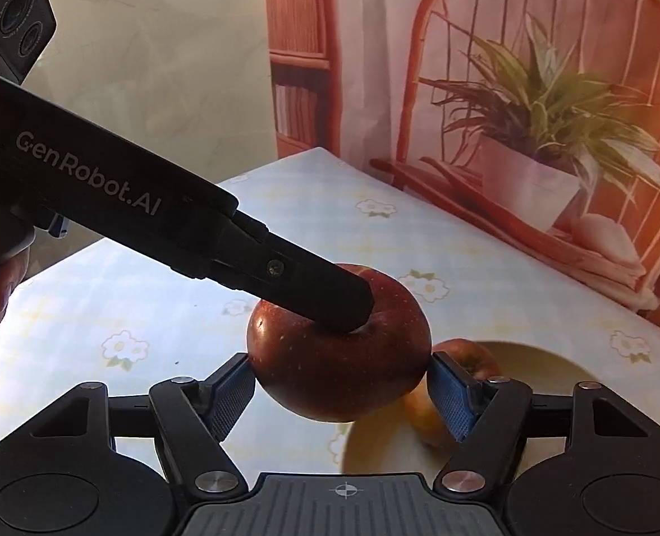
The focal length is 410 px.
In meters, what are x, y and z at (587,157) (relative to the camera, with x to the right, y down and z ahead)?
(0.276, -0.118, 0.379)

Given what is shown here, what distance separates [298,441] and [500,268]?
0.252 meters

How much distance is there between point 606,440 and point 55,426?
104mm

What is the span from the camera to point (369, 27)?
0.519 metres

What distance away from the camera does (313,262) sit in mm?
114

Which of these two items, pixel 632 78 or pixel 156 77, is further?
pixel 156 77

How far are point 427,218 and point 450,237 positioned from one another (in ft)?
0.138

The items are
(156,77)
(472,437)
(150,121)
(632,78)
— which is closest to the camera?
(472,437)

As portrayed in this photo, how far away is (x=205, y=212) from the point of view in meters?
0.082

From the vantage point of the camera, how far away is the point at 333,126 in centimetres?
66.4

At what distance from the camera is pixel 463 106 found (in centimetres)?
48.0

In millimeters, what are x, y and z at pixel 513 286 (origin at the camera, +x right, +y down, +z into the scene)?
(170, 18, 362)

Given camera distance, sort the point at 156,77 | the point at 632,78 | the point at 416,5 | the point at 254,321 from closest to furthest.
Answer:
the point at 254,321 < the point at 632,78 < the point at 416,5 < the point at 156,77

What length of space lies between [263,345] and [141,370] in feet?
0.732

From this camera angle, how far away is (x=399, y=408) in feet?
0.830

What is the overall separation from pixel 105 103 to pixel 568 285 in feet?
3.349

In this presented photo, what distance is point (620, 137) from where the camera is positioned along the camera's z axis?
13.34 inches

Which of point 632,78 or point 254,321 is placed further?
point 632,78

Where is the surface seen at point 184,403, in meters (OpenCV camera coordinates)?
(-0.031, 0.029, 0.082)

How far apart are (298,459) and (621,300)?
413mm

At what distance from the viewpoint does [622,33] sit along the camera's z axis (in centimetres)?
28.2

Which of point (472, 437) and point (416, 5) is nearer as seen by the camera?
point (472, 437)

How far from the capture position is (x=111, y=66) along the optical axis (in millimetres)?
810
